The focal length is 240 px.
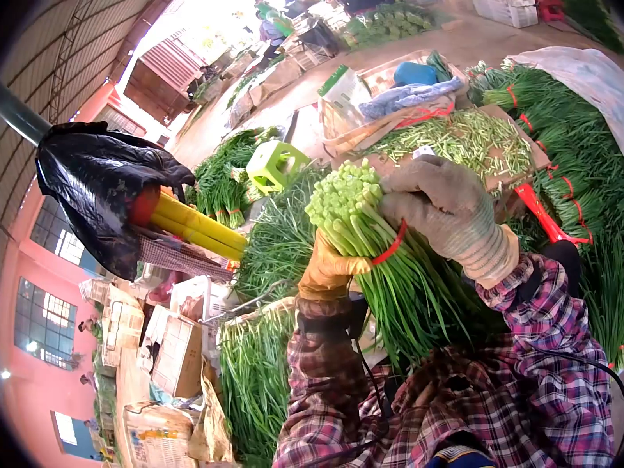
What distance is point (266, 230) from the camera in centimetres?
112.4

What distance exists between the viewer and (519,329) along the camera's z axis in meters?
0.171

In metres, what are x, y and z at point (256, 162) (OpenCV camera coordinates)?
(-0.349, -0.445, 1.435)

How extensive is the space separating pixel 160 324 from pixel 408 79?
166.5 cm

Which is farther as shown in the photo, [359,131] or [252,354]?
[359,131]

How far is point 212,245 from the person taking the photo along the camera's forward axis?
3.587ft

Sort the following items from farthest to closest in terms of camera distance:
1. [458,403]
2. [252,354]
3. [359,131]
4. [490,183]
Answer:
1. [359,131]
2. [252,354]
3. [490,183]
4. [458,403]

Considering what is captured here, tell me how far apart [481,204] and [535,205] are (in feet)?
1.809

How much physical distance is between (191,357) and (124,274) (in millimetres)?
454

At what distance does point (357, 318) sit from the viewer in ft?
1.121

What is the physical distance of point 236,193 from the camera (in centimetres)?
170.6

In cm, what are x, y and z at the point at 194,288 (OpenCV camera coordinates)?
(-70.0, 32.1, 128.0)

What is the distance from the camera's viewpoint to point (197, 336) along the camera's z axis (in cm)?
91.3

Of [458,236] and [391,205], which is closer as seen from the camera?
[458,236]

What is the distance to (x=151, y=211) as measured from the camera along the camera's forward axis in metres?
0.765

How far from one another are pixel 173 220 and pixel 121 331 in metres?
1.370

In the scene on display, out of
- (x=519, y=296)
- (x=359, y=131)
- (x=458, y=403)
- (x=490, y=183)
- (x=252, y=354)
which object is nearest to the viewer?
(x=519, y=296)

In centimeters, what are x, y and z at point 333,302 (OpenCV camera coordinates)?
(2.7, 8.7, 29.4)

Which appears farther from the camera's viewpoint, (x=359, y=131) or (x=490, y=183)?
(x=359, y=131)

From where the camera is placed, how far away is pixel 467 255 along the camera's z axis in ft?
0.537

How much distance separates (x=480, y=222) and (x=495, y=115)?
0.768m

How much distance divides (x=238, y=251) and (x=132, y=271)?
21.42 inches

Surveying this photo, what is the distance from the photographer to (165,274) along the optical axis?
199.0cm
